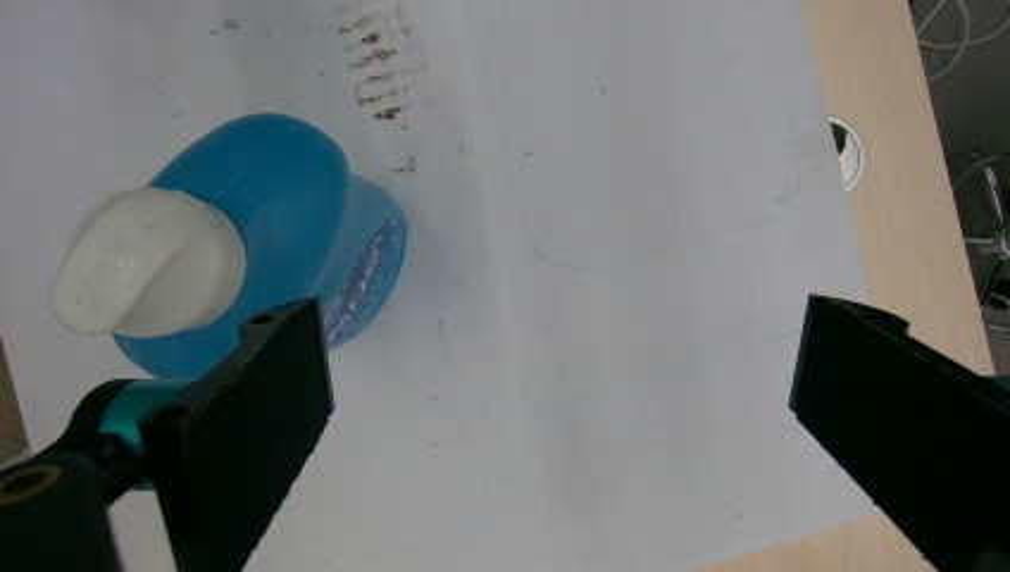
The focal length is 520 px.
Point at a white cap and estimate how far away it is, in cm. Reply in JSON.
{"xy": [153, 272], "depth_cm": 10.8}
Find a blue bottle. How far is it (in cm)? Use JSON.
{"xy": [320, 222], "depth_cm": 14.6}
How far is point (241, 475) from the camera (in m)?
0.069
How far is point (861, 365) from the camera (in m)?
0.080
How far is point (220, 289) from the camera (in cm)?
12.1
